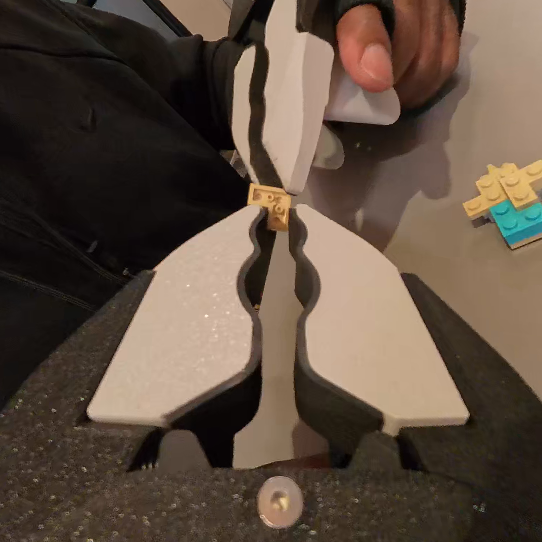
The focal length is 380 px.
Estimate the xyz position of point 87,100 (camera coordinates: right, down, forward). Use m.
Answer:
(-0.131, -0.125, 0.270)

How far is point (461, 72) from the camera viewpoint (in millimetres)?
216

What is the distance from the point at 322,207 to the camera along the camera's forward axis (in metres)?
0.246

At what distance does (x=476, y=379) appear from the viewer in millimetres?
72

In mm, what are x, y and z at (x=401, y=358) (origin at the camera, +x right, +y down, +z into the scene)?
(26, 16, 76)

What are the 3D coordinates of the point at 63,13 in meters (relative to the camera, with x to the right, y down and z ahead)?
(-0.168, -0.212, 0.298)

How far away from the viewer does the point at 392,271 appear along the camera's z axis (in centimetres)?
9.6

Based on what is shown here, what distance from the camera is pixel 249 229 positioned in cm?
11.0

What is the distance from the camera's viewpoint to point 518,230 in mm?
139

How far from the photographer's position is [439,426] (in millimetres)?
65

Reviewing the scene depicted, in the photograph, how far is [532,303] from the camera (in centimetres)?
13.6

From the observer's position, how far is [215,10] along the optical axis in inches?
108.09
